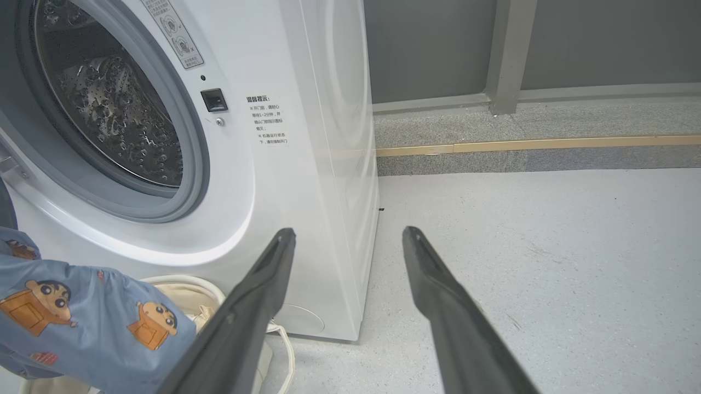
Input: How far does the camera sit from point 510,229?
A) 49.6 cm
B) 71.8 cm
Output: B
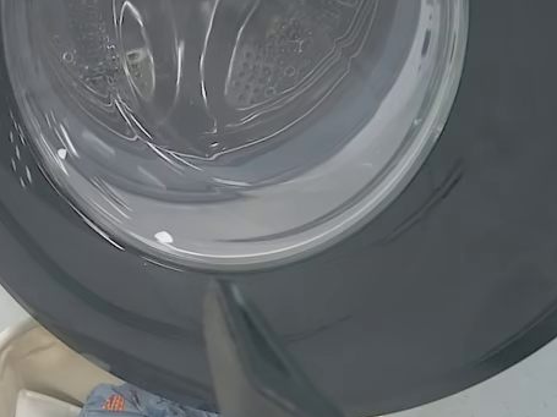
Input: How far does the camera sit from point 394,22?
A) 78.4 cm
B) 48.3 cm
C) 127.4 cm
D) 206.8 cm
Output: B
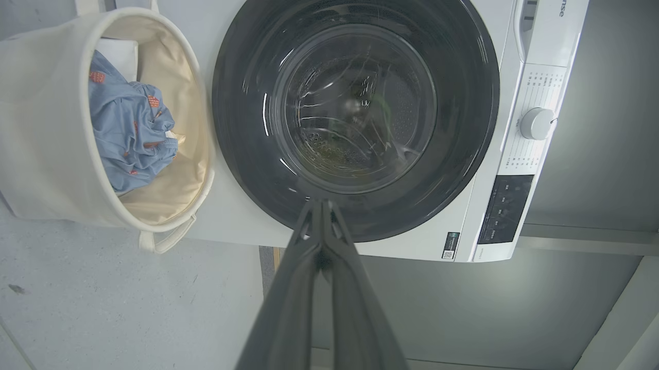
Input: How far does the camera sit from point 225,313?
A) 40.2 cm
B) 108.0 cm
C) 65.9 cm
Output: B
